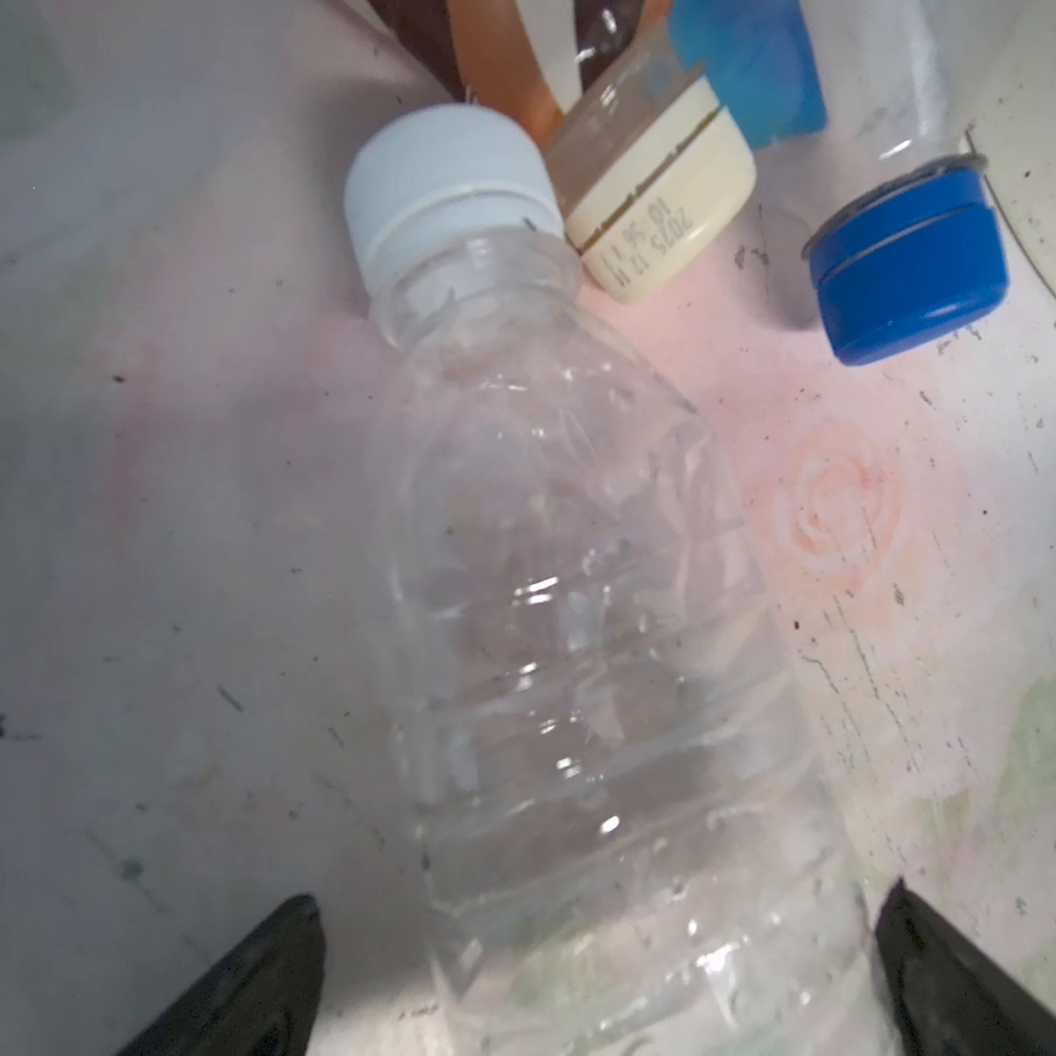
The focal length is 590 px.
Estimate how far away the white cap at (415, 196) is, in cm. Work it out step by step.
True span ≈ 3.1 cm
Edge pixels: (347, 219), (541, 156)
Apparent span = √((541 - 347)² + (219 - 156)²) = 204 px
Distance from the camera = focal length · true span / apparent span = 590 · 3.1 / 204 = 9.0 cm
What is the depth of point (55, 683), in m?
0.089
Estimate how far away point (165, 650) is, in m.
0.094
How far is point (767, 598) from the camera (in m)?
0.134
